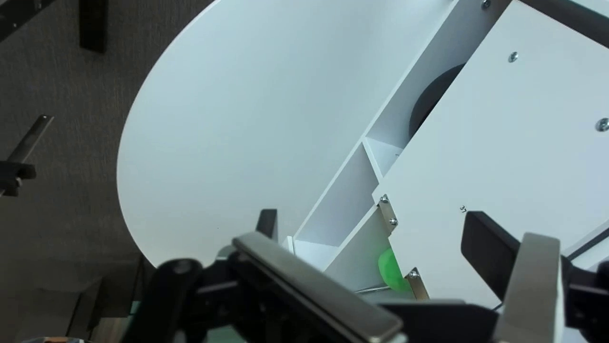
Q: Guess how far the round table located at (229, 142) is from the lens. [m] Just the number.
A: 0.572
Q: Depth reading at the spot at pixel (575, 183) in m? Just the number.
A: 0.226
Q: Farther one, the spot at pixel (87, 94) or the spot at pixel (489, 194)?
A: spot at pixel (87, 94)
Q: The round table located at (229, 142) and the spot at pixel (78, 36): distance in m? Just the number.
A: 0.911
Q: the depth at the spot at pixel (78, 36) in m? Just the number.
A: 1.127
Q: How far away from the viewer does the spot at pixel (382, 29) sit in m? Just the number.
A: 0.480
